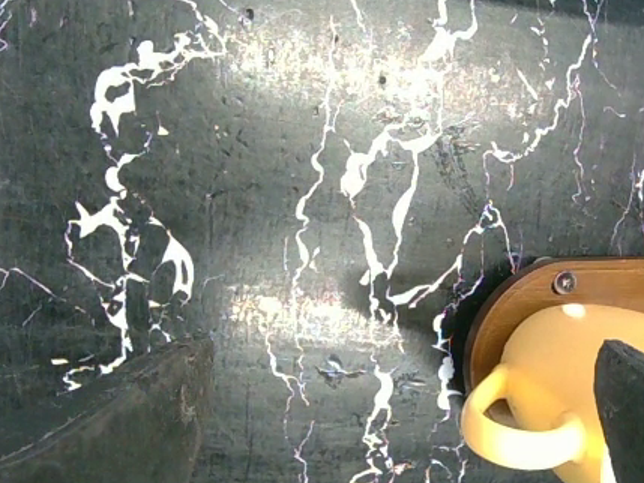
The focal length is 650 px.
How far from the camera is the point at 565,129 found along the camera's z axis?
31.9cm

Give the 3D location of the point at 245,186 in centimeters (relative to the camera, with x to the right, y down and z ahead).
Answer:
(-3.2, -2.4, 29.7)

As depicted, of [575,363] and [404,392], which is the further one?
[404,392]

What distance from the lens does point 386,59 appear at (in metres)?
0.30

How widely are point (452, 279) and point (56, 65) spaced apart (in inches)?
7.76

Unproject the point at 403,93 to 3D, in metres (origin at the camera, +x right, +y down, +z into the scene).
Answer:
(0.039, -0.068, 0.303)

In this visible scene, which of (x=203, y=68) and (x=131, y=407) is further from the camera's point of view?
(x=203, y=68)

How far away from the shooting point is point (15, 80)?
276 mm

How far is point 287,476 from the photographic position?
32.1cm

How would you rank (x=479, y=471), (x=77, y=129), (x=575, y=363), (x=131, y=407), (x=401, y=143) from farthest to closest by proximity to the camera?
(x=479, y=471) > (x=401, y=143) > (x=77, y=129) > (x=575, y=363) > (x=131, y=407)

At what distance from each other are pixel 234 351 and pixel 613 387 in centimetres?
20.6

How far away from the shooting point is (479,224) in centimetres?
31.9

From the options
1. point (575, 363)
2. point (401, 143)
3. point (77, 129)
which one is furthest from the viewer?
point (401, 143)

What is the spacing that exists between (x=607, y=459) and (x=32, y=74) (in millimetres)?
260

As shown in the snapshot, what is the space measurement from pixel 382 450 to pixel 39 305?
0.17 meters

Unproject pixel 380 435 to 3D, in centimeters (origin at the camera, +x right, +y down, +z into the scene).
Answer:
(3.0, 9.9, 32.6)

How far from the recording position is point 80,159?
0.28 meters

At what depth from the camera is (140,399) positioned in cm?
11.5

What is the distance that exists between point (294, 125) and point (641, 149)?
18.4 centimetres

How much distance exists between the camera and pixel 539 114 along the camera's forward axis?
316mm

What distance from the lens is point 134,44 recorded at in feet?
0.92

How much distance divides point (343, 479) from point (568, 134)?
21.0cm

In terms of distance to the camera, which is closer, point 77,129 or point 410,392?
point 77,129
